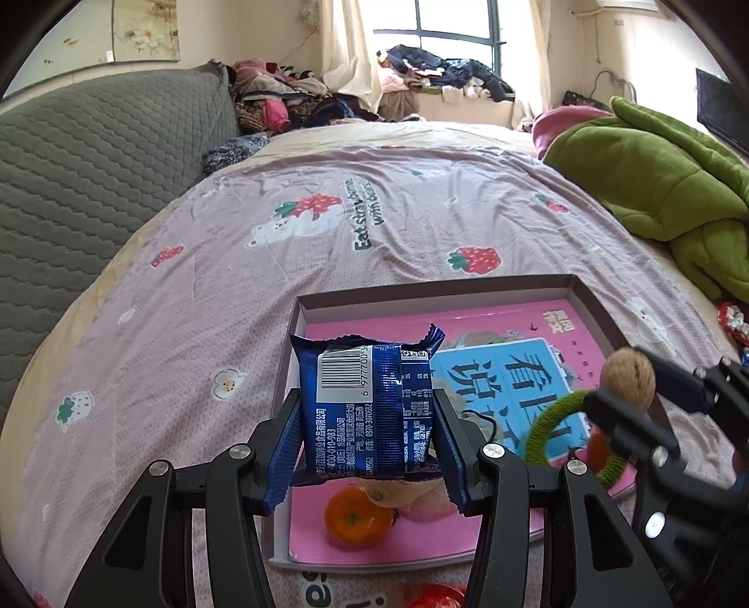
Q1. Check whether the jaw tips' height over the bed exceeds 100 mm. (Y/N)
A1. N.

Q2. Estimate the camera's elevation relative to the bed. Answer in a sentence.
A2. It's 197 mm up.

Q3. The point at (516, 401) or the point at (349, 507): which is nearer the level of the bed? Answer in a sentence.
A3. It's the point at (516, 401).

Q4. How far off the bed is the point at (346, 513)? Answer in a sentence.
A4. It's 32 mm up.

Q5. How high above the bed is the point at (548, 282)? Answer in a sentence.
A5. Its height is 21 mm.

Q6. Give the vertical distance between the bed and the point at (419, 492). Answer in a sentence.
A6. It's 33 mm up.

